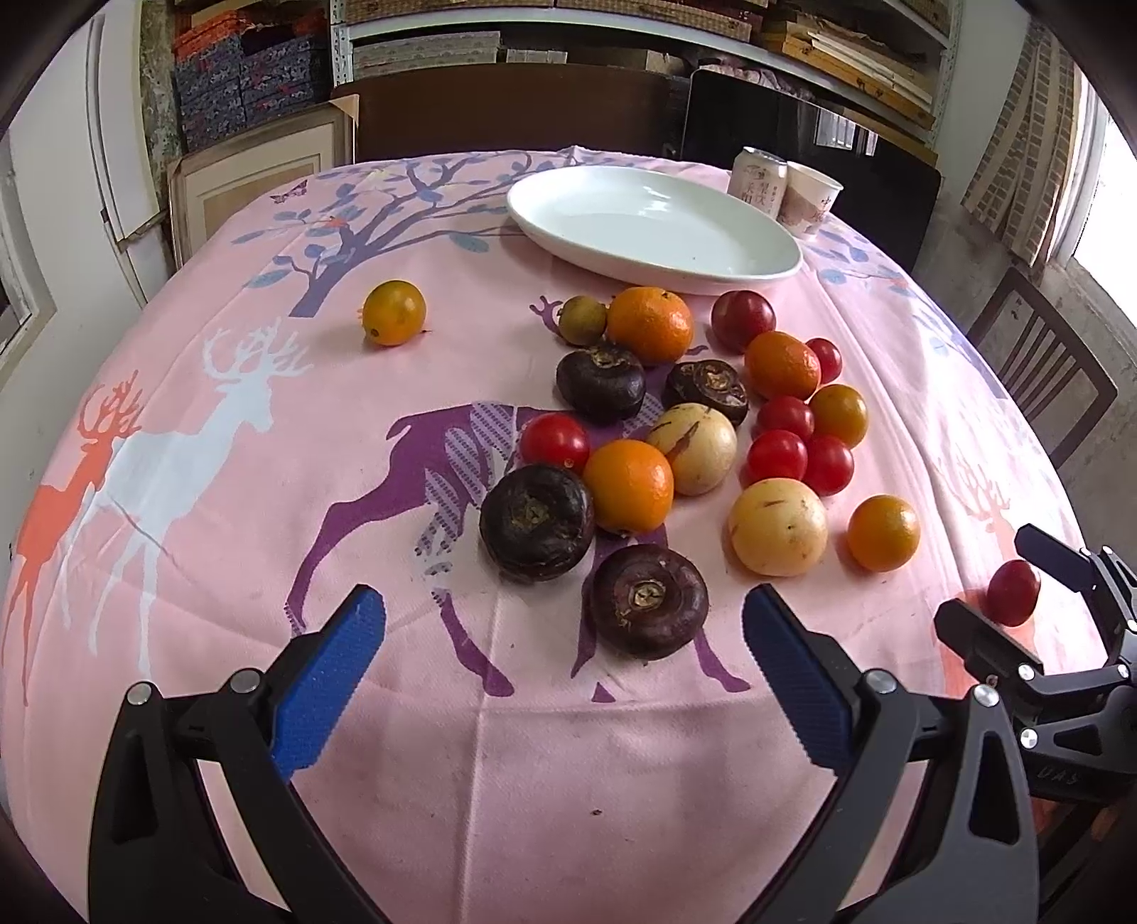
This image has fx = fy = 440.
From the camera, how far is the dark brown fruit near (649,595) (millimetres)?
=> 141
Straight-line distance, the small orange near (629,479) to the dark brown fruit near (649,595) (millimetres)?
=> 42
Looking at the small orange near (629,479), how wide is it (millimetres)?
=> 31
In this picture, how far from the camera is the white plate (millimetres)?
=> 347
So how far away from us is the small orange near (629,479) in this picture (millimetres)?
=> 155
